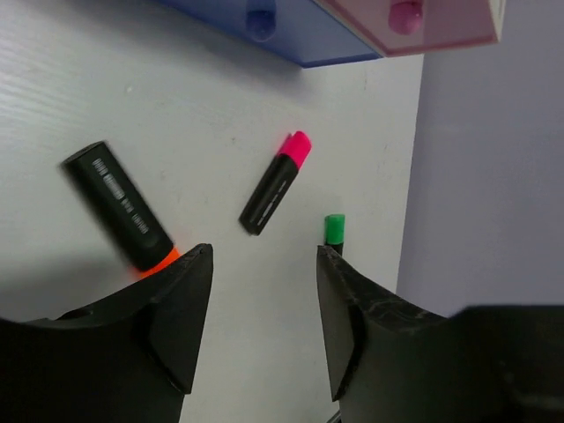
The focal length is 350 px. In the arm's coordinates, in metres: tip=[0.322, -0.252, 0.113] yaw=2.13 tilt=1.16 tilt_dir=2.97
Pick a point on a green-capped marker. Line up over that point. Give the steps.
Green-capped marker: at (333, 220)
Where the gripper would land: (143, 234)
Error right in the picture ~ 0.252 m
Error up in the picture ~ -0.023 m (measured in the arm's xy plane; from this camera angle, the point appears above the landing spot)
Picture right, in the arm's axes = (cos(yaw), sin(yaw)) = (cos(2.13), sin(2.13)) = (-0.531, 0.848)
Picture up, in the arm's axes = (-sin(yaw), cos(yaw)) = (-0.848, -0.531)
Move = error right * picture right + error up * picture up = 0.252 * (-0.531, 0.848) + (-0.023) * (-0.848, -0.531) = (-0.114, 0.226) m
Target = tip + move = (0.322, -0.252) + (-0.114, 0.226) = (0.208, -0.026) m
Length of the move = sqrt((-0.114)**2 + 0.226**2) = 0.253 m
Already lined up (within 0.02 m)? 0.253 >= 0.02, so no
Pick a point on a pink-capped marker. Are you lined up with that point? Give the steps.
Pink-capped marker: at (280, 174)
Where the gripper would land: (143, 234)
Error right in the picture ~ 0.136 m
Error up in the picture ~ 0.033 m
Picture right, in the arm's axes = (cos(yaw), sin(yaw)) = (cos(2.13), sin(2.13)) = (-0.531, 0.848)
Picture up, in the arm's axes = (-sin(yaw), cos(yaw)) = (-0.848, -0.531)
Move = error right * picture right + error up * picture up = 0.136 * (-0.531, 0.848) + 0.033 * (-0.848, -0.531) = (-0.100, 0.098) m
Target = tip + move = (0.322, -0.252) + (-0.100, 0.098) = (0.222, -0.154) m
Length of the move = sqrt((-0.100)**2 + 0.098**2) = 0.140 m
Lined up (within 0.02 m)? 0.140 >= 0.02, so no
